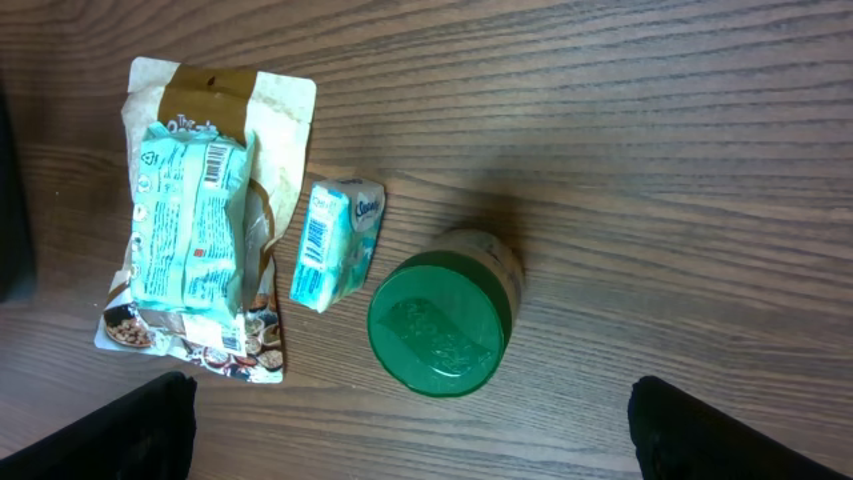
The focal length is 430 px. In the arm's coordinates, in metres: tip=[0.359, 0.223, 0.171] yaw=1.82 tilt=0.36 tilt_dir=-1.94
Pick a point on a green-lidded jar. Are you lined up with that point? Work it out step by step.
Green-lidded jar: pixel (443, 312)
Where the gripper would land: (510, 233)
Gap right in the picture ≈ -0.020 m
Gap up in the picture ≈ -0.021 m
Picture right, in the arm's axes = (cos(yaw), sin(yaw)) = (cos(1.82), sin(1.82)) = (-0.247, 0.969)
Picture up, in the arm's axes = (-sin(yaw), cos(yaw)) = (-0.969, -0.247)
Move = gap right * picture right + gap up * picture up = -0.020 * (-0.247, 0.969) + (-0.021) * (-0.969, -0.247) = (0.025, -0.014) m
Target = tip + move = (0.359, 0.223) + (0.025, -0.014) = (0.384, 0.209) m
Length of the move = sqrt(0.025^2 + (-0.014)^2) = 0.029 m
Lined up (within 0.02 m)? 0.029 >= 0.02, so no
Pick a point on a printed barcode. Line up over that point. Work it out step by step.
Printed barcode: pixel (217, 151)
Where the gripper would land: (510, 233)
Gap right in the picture ≈ -0.184 m
Gap up in the picture ≈ 0.047 m
Picture right, in the arm's axes = (cos(yaw), sin(yaw)) = (cos(1.82), sin(1.82)) = (-0.247, 0.969)
Picture up, in the arm's axes = (-sin(yaw), cos(yaw)) = (-0.969, -0.247)
Move = gap right * picture right + gap up * picture up = -0.184 * (-0.247, 0.969) + 0.047 * (-0.969, -0.247) = (0.000, -0.190) m
Target = tip + move = (0.359, 0.223) + (0.000, -0.190) = (0.359, 0.033) m
Length of the move = sqrt(0.000^2 + (-0.190)^2) = 0.190 m
Lined up already (within 0.02 m)? 0.190 >= 0.02, so no
